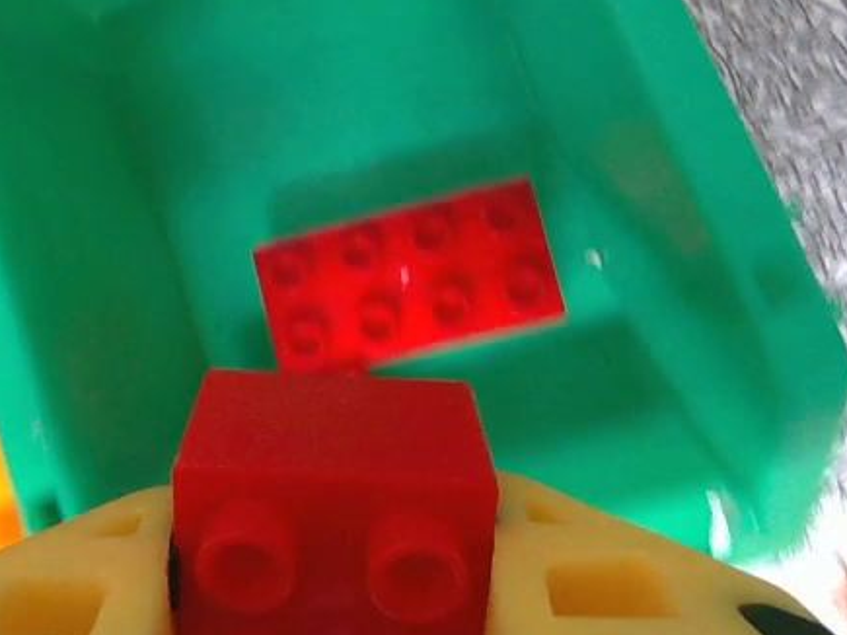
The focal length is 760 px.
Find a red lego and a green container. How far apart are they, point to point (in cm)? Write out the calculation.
Red lego: pixel (335, 497), depth ≈ 7.1 cm
Green container: pixel (205, 14), depth ≈ 19.9 cm
Offset in the image plane ≈ 8.7 cm
Depth offset = 19.9 − 7.1 = 12.8 cm
Distance = √(offset in the image plane² + depth offset²) = √(8.7² + 12.8²) = 15.5 cm
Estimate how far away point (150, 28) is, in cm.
20.2
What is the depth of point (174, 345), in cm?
17.6
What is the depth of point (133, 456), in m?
0.14
